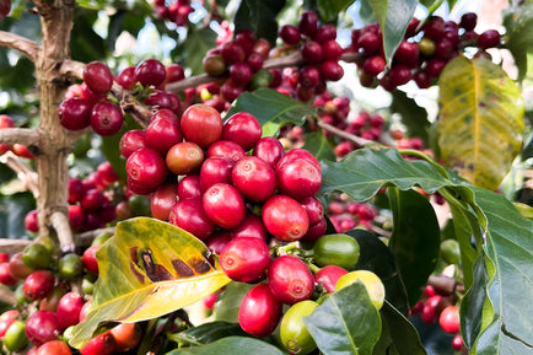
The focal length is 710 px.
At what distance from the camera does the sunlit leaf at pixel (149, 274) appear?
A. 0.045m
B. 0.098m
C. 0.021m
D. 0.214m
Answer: D.
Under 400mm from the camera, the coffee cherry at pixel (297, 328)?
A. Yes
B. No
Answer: A.
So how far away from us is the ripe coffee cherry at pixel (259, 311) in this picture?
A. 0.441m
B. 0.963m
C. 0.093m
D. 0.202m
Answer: D.
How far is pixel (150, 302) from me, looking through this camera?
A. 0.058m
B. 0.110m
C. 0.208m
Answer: C.
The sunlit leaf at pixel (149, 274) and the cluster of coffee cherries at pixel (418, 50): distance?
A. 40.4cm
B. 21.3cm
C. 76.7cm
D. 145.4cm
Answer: B.
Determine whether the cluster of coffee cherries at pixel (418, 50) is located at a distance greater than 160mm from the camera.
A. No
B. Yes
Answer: B.
